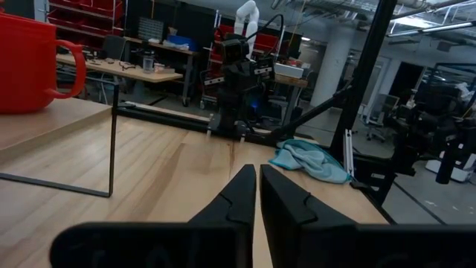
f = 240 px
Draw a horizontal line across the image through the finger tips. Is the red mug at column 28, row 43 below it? No
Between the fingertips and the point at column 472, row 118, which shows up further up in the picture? The point at column 472, row 118
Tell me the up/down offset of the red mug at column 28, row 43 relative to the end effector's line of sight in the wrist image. Up by 0.061 m
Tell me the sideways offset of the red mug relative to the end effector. Left by 0.210 m
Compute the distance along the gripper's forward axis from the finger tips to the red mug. ~0.144 m
